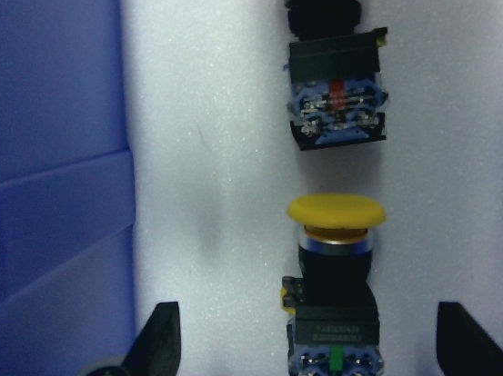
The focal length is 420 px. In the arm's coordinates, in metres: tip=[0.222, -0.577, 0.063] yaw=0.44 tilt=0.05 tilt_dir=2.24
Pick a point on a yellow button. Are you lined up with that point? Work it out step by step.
Yellow button: at (337, 280)
Spot straight below the gripper: (312, 309)
Gap right in the image ≈ 0.010 m
Gap up in the image ≈ 0.011 m
Image right, in the arm's axes = (cos(yaw), sin(yaw)) = (cos(0.44), sin(0.44)) = (0.905, 0.426)
Image up, in the arm's axes = (-sin(yaw), cos(yaw)) = (-0.426, 0.905)
Move = gap right × image right + gap up × image up = 0.010 × (0.905, 0.426) + 0.011 × (-0.426, 0.905) = (0.004, 0.014) m
Goal = tip + move = (0.222, -0.577) + (0.004, 0.014) = (0.226, -0.563) m
Length of the move = √(0.004² + 0.014²) = 0.015 m
Lined up (within 0.02 m)? 0.015 < 0.02, so yes
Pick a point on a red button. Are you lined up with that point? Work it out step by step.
Red button: at (333, 68)
Spot straight below the gripper: (312, 309)
Gap right in the image ≈ 0.009 m
Gap up in the image ≈ 0.091 m
Image right, in the arm's axes = (cos(yaw), sin(yaw)) = (cos(0.44), sin(0.44)) = (0.905, 0.426)
Image up, in the arm's axes = (-sin(yaw), cos(yaw)) = (-0.426, 0.905)
Move = gap right × image right + gap up × image up = 0.009 × (0.905, 0.426) + 0.091 × (-0.426, 0.905) = (-0.031, 0.086) m
Goal = tip + move = (0.222, -0.577) + (-0.031, 0.086) = (0.191, -0.491) m
Length of the move = √((-0.031)² + 0.086²) = 0.091 m
Lined up (within 0.02 m)? 0.091 ≥ 0.02, so no
